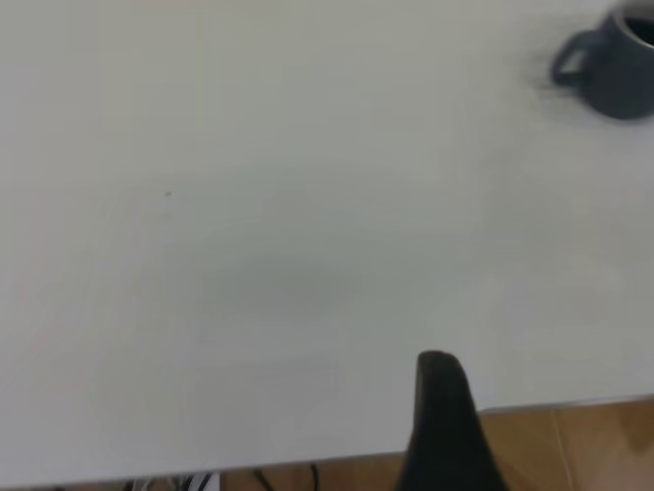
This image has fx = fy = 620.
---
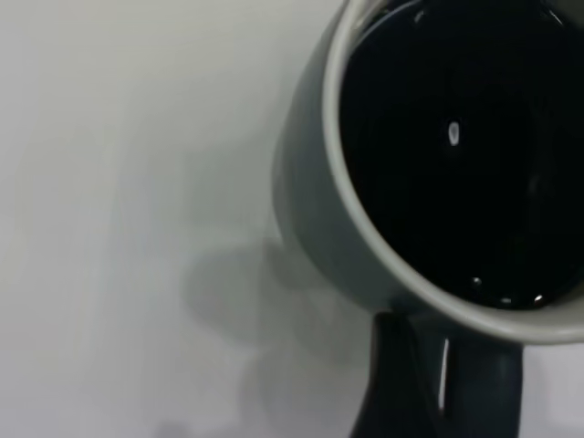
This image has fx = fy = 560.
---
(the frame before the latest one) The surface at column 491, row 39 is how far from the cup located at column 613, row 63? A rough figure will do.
around 133 millimeters
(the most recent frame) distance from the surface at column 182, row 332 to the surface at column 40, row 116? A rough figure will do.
around 95 millimeters
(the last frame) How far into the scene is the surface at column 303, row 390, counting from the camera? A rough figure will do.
around 200 millimeters
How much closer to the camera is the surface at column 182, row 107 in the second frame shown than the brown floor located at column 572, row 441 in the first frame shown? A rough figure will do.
1122 millimeters
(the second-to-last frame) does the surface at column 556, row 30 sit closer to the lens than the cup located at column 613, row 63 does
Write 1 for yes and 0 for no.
0
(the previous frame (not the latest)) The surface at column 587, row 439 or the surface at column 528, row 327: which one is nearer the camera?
the surface at column 528, row 327
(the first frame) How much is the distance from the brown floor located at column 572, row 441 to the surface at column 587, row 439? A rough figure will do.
around 31 millimeters
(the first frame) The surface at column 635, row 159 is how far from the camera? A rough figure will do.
around 570 millimeters
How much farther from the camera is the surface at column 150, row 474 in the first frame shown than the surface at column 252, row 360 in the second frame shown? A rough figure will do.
247 millimeters
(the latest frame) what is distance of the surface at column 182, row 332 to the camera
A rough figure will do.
around 201 millimeters
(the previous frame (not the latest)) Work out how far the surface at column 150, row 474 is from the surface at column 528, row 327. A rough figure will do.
around 305 millimeters
